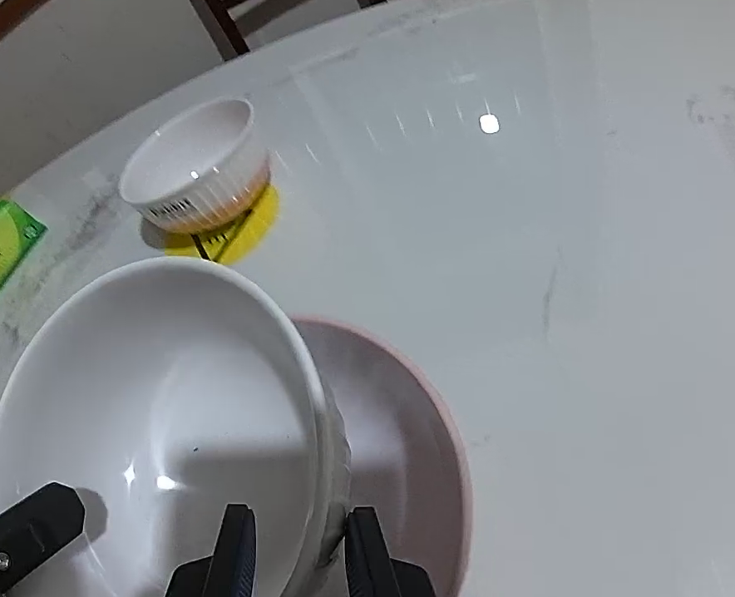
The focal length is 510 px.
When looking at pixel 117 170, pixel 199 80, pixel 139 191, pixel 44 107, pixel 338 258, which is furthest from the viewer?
pixel 44 107

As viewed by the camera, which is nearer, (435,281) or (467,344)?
(467,344)

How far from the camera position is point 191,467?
6.35 inches

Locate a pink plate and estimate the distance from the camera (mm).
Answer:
(406, 426), 153 mm

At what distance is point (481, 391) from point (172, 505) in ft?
0.481

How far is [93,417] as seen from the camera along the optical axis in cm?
15.2

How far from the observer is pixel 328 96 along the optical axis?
440 mm

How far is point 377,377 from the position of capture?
0.535ft

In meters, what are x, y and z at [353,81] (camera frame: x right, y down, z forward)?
(-0.007, -0.202, 0.445)

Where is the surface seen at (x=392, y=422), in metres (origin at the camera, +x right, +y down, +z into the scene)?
(0.008, 0.038, 0.156)

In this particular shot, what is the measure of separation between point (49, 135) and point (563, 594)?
141.2cm

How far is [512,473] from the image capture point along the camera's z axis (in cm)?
20.6

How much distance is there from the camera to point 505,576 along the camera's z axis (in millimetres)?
181

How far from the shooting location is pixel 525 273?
265 mm

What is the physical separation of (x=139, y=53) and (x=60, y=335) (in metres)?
1.150

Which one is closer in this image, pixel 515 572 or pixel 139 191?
pixel 515 572

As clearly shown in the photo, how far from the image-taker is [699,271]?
0.233 metres

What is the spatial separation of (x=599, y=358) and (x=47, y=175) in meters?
0.712
